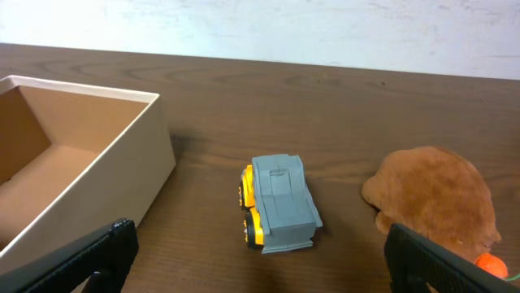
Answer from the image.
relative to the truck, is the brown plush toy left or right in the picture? Right.
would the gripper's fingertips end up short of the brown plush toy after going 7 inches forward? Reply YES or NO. NO.
